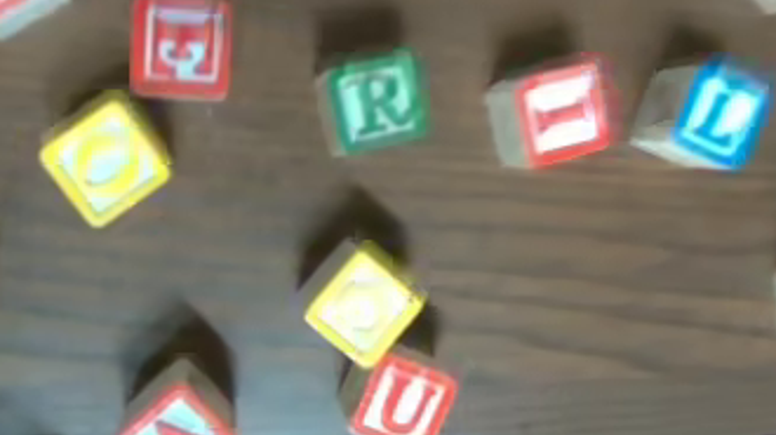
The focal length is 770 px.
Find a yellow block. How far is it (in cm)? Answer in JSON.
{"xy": [368, 304], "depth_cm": 26.0}
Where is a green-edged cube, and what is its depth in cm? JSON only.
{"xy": [372, 85], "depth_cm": 25.2}
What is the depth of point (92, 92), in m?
0.264
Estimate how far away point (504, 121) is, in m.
0.278
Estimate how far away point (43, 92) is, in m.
0.261
